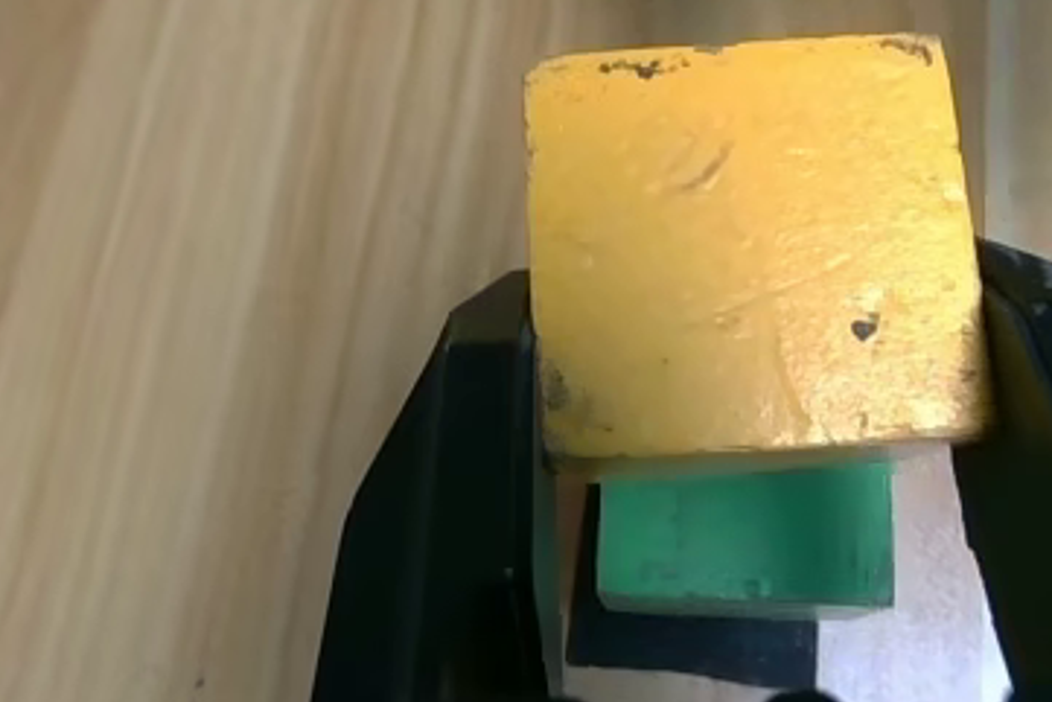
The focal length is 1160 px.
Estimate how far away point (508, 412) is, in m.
0.097
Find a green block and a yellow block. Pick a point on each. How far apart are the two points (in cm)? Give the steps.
Green block: pixel (767, 546), depth ≈ 16.6 cm
Yellow block: pixel (753, 254), depth ≈ 11.0 cm
Offset across the image ≈ 4.3 cm
Depth offset = 16.6 − 11.0 = 5.6 cm
Straight-line distance = √(offset across the image² + depth offset²) = √(4.3² + 5.6²) = 7.1 cm
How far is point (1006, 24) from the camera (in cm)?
27.0
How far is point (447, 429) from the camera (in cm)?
9.6
